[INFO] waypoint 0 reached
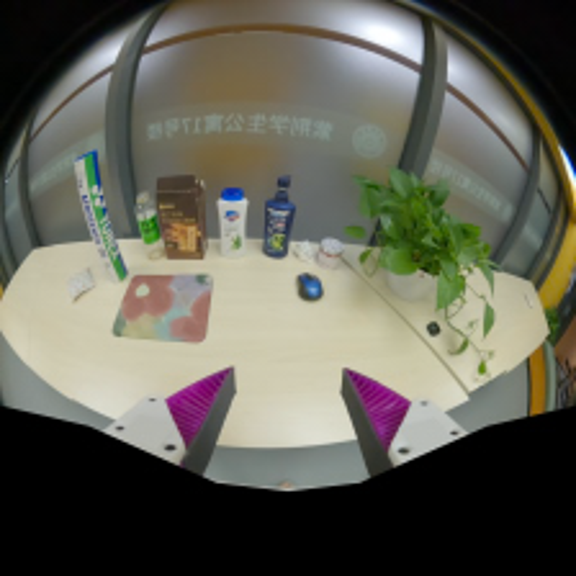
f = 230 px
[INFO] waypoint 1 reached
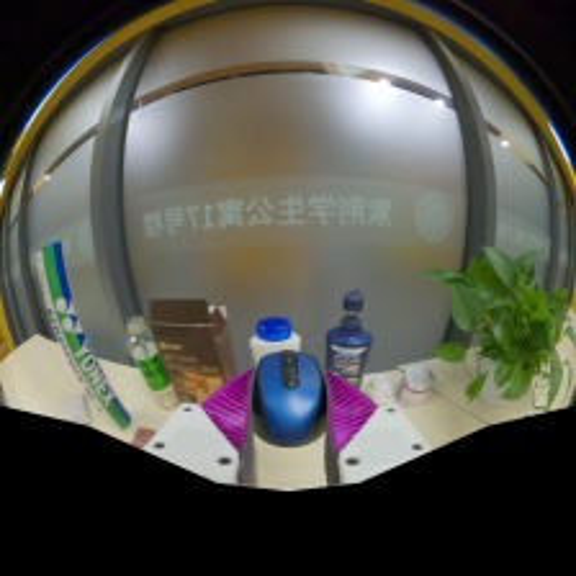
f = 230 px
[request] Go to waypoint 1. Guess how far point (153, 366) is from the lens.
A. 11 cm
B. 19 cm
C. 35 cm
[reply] C
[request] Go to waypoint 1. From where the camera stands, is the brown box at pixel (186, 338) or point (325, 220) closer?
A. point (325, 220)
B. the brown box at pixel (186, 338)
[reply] B
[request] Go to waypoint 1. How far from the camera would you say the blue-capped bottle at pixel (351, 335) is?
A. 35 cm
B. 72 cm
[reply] A
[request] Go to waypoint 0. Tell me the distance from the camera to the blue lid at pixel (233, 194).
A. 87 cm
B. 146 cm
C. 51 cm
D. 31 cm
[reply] C
